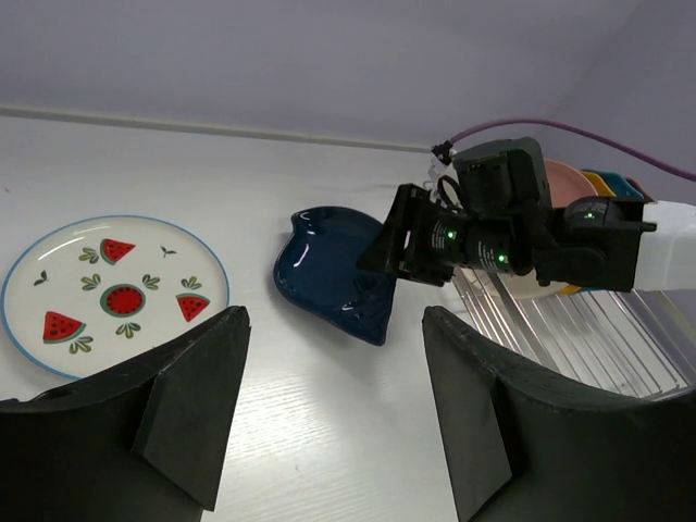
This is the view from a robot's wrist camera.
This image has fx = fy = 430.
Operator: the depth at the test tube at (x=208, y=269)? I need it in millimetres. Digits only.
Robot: No test tube in view.
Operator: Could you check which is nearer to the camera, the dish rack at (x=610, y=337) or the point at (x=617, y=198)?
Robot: point at (x=617, y=198)
